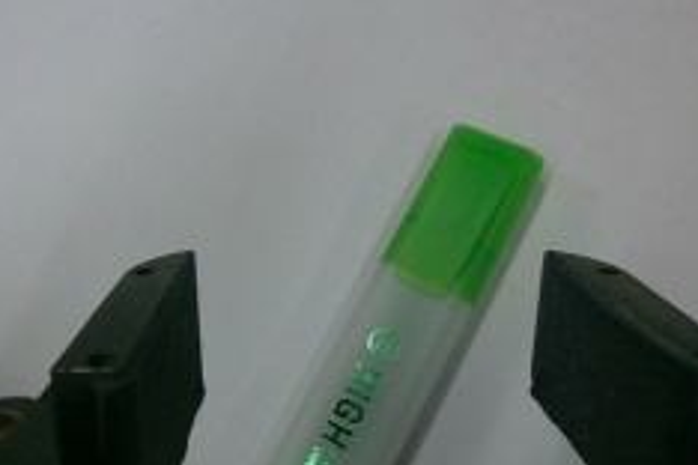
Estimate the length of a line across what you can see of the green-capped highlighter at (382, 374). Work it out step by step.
True size ≈ 2.5 cm
Edge pixels: (328, 345), (425, 398)
Size in pixels = √((425 - 328)² + (398 - 345)²) = 111 px
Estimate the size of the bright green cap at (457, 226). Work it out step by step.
True size ≈ 4.1 cm
Edge pixels: (423, 291), (504, 142)
Size in pixels = √((504 - 423)² + (291 - 142)²) = 170 px
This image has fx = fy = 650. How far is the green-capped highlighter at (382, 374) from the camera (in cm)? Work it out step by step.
Depth = focal length · true size / size in pixels = 650 · 2.5 / 111 = 14.6 cm
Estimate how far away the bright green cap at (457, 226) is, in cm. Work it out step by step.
Depth = focal length · true size / size in pixels = 650 · 4.1 / 170 = 15.7 cm
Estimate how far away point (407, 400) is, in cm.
14.4
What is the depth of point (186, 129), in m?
0.193
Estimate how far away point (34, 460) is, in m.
0.061
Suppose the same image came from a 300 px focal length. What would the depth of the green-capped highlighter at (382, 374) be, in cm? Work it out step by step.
Depth = focal length · true size / size in pixels = 300 · 2.5 / 111 = 6.8 cm
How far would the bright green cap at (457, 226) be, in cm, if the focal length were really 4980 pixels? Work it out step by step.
Depth = focal length · true size / size in pixels = 4980 · 4.1 / 170 = 120.1 cm
